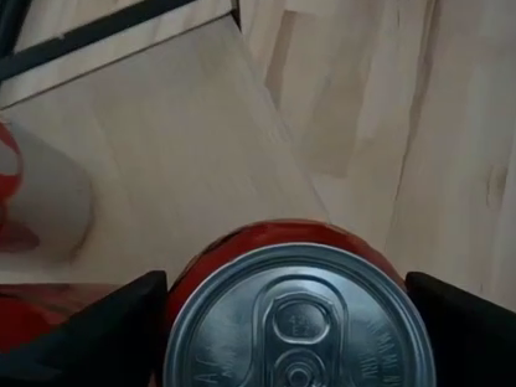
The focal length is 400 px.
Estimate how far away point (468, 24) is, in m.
0.38
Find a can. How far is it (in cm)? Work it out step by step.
Location: (299, 357)
Endpoints: (166, 331), (424, 331)
Span in the image = 424 - 166 = 258 px
Physical span ≈ 5.1 cm
Distance from the camera = focal length * physical span / span in the image = 400 * 5.1 / 258 = 7.9 cm
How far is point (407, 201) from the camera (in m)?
0.35
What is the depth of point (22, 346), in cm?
6.5
